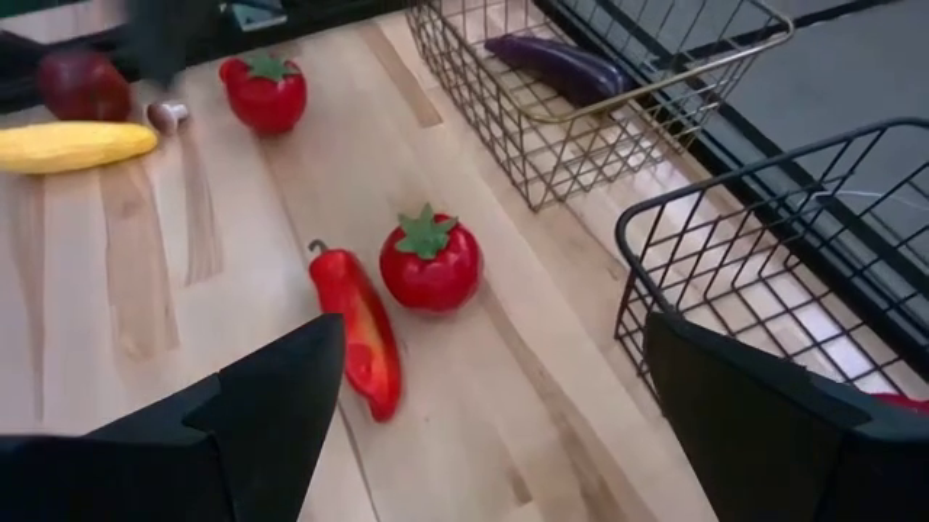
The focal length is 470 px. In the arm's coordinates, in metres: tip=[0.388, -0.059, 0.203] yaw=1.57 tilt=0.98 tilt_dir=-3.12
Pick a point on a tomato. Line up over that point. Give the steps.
Tomato: pixel (430, 251)
Where the gripper would land: (491, 493)
Offset right in the image ≈ -0.035 m
Offset up in the image ≈ 0.127 m
Image right, in the arm's axes = (cos(yaw), sin(yaw)) = (cos(1.57), sin(1.57)) = (0.001, 1.000)
Image up, in the arm's axes = (-sin(yaw), cos(yaw)) = (-1.000, 0.001)
Move = offset right * image right + offset up * image up = -0.035 * (0.001, 1.000) + 0.127 * (-1.000, 0.001) = (-0.127, -0.035) m
New position = tip + move = (0.388, -0.059) + (-0.127, -0.035) = (0.261, -0.094) m
Length of the move = sqrt((-0.127)^2 + (-0.035)^2) = 0.132 m
Lined up before moving (within 0.02 m)? 0.132 >= 0.02, so no
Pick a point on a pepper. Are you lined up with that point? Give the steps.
Pepper: pixel (346, 292)
Where the gripper would land: (491, 493)
Offset right in the image ≈ -0.094 m
Offset up in the image ≈ 0.116 m
Image right, in the arm's axes = (cos(yaw), sin(yaw)) = (cos(1.57), sin(1.57)) = (0.001, 1.000)
Image up, in the arm's axes = (-sin(yaw), cos(yaw)) = (-1.000, 0.001)
Move = offset right * image right + offset up * image up = -0.094 * (0.001, 1.000) + 0.116 * (-1.000, 0.001) = (-0.116, -0.094) m
New position = tip + move = (0.388, -0.059) + (-0.116, -0.094) = (0.272, -0.153) m
Length of the move = sqrt((-0.116)^2 + (-0.094)^2) = 0.149 m
Lined up (within 0.02 m)? 0.149 >= 0.02, so no
